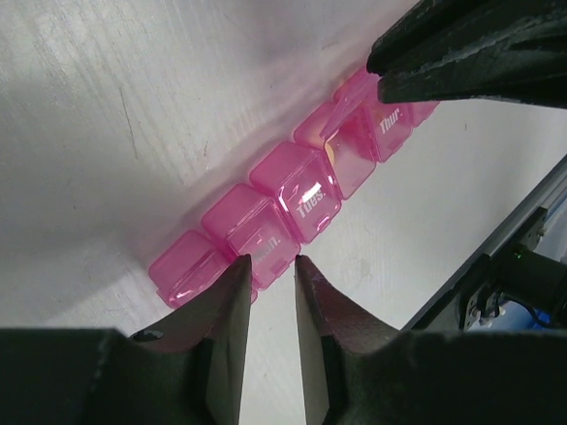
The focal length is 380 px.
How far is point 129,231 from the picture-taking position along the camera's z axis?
138mm

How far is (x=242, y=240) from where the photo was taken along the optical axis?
14.5cm

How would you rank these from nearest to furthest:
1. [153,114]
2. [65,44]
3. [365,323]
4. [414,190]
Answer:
1. [365,323]
2. [65,44]
3. [153,114]
4. [414,190]

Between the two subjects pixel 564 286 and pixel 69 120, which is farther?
pixel 564 286

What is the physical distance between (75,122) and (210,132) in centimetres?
4.8

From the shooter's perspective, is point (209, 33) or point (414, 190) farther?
point (414, 190)

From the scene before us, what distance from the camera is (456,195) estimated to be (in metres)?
0.318

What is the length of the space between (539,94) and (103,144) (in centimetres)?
13.0

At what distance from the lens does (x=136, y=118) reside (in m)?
0.125

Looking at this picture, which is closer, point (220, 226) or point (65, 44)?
point (65, 44)

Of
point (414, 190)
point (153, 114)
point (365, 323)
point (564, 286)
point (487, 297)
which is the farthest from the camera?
point (487, 297)

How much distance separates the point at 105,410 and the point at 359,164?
0.534 feet

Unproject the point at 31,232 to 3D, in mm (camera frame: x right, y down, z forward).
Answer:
(-79, 6, 116)

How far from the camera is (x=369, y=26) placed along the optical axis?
18.1cm

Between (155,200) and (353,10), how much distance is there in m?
0.120

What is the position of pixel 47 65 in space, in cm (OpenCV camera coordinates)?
(-6.6, -4.1, 10.4)

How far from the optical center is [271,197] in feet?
0.499

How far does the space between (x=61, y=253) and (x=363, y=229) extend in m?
0.173

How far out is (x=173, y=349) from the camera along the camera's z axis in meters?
0.060

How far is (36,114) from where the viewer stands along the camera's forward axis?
106 millimetres

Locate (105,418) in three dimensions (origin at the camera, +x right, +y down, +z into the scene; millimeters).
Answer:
(-18, 20, 36)

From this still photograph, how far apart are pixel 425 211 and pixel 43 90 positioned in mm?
257

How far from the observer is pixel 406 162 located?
0.246 metres
